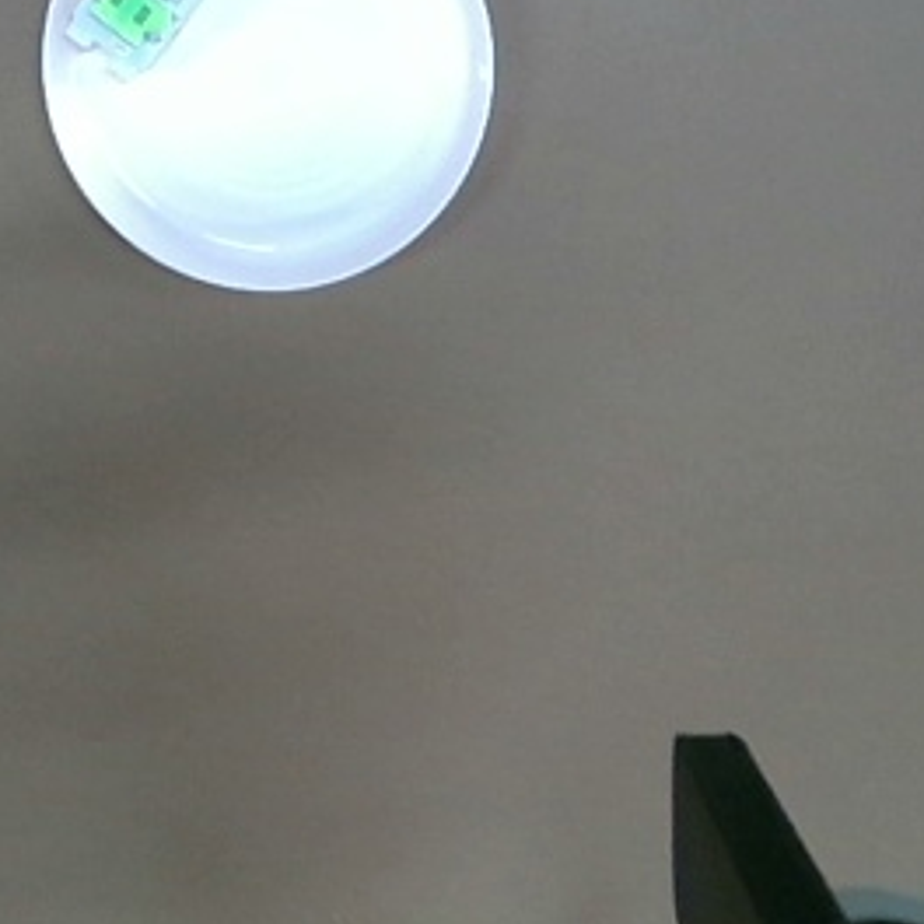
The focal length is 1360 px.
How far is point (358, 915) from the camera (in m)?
0.651
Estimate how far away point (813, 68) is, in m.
0.570
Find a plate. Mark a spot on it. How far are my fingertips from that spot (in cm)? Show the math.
Where the fingertips would meet: at (275, 764), depth ≈ 16.4 cm
Plate: at (299, 134), depth ≈ 57.6 cm
Ahead = object depth - fingertip depth = 57.6 - 16.4 = 41.2 cm
Right of the fingertips ≈ -1.7 cm
Down from the fingertips ≈ -11.8 cm
Distance = √(ahead² + right² + down²) = √(41.2² + (-1.7)² + (-11.8)²) = 42.9 cm
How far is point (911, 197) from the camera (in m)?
0.581
